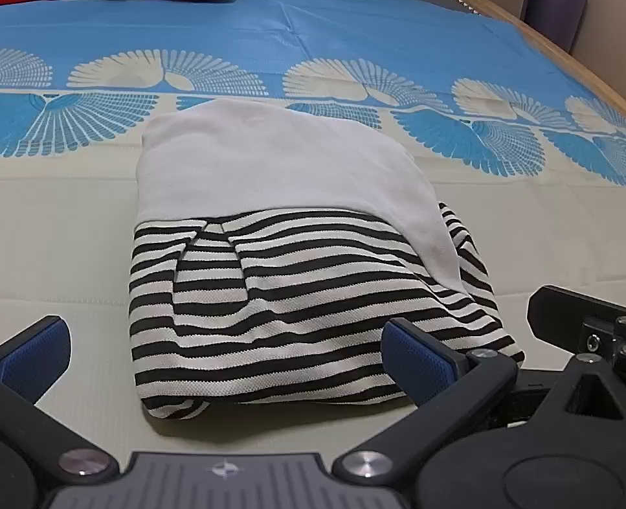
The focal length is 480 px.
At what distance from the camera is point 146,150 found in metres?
0.399

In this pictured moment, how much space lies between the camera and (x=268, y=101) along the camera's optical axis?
633 millimetres

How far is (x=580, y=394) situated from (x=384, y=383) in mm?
236

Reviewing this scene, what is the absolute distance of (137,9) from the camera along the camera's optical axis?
824mm

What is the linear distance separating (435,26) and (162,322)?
107.3cm

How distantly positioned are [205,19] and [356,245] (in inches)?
27.68

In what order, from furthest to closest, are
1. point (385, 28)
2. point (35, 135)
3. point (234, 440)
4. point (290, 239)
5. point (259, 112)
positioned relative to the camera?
point (385, 28) > point (35, 135) > point (259, 112) > point (290, 239) > point (234, 440)

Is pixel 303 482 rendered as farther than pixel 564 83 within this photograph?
No

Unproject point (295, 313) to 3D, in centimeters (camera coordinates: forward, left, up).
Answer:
(30.1, 1.0, -3.7)

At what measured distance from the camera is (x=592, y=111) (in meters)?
0.907

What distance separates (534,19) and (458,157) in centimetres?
113.6

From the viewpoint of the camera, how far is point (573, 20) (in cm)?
133.1

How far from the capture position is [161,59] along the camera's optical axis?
26.44 inches

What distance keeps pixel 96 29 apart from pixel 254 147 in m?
0.549

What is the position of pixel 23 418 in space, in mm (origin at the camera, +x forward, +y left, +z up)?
(66, 46, -28)

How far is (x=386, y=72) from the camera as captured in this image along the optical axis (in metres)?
0.785

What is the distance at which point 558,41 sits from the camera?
1376 millimetres

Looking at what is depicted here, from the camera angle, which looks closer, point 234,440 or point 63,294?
point 234,440

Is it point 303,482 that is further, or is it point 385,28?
point 385,28

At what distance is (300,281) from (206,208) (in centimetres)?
9.4

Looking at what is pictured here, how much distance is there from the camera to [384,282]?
0.328 m

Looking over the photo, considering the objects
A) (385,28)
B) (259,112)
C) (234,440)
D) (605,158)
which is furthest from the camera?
(385,28)

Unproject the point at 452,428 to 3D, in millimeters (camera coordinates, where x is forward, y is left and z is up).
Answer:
(76, -24, -29)
